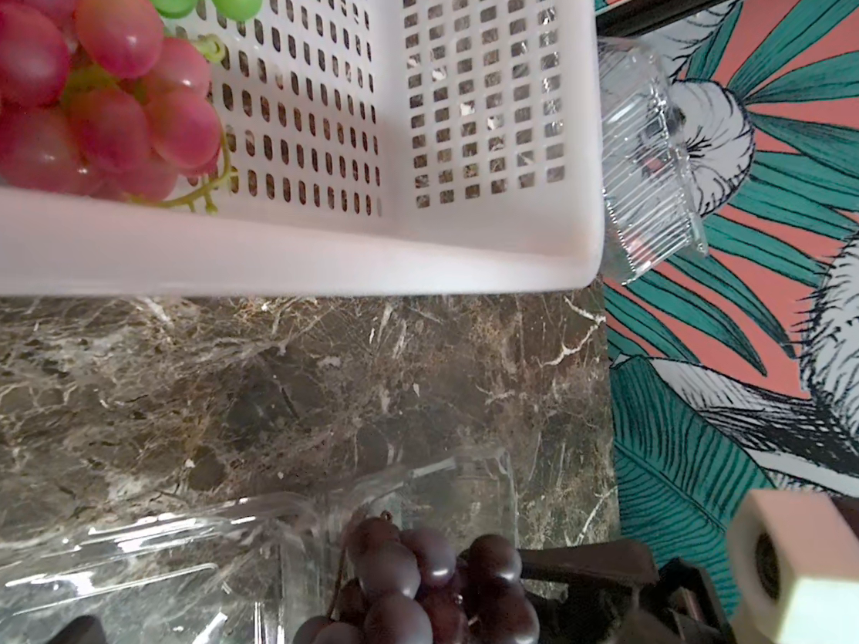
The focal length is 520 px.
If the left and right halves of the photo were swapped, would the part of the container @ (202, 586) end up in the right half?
yes
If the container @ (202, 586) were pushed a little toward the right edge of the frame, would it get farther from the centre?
no
